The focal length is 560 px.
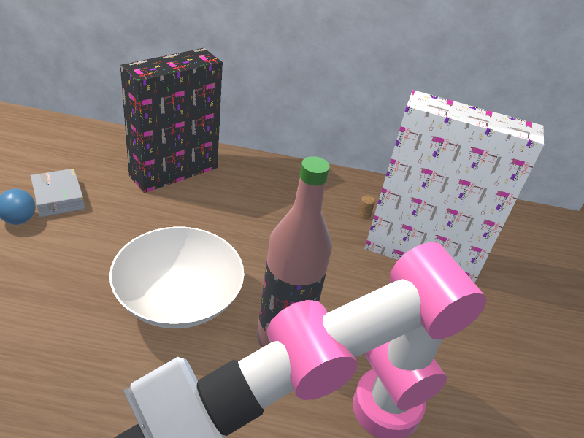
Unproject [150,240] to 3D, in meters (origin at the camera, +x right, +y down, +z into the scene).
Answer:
(-0.213, 0.032, 0.841)

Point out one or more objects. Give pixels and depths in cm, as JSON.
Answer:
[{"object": "ball", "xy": [16, 206], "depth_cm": 86.1}, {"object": "cylinder", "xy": [366, 206], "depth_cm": 99.6}, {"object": "box", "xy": [452, 179], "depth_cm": 82.0}]

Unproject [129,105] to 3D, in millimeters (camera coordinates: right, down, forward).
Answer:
(-262, -183, 907)

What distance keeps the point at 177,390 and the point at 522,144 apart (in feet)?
1.769

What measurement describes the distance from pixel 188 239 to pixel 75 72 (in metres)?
0.598

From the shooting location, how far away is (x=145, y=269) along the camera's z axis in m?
0.836

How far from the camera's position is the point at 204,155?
1.032 m

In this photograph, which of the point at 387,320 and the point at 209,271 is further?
the point at 209,271

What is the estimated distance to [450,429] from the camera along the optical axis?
722mm

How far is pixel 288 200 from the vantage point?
1.030 metres

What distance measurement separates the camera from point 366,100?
1.170 m

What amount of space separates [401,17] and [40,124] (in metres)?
0.729

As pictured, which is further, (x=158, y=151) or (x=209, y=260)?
(x=158, y=151)

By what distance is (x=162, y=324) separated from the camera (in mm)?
724

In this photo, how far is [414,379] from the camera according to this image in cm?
62.0

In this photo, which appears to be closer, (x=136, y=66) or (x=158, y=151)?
(x=136, y=66)

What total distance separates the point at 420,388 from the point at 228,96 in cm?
78.7

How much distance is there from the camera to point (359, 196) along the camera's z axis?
1.066 m
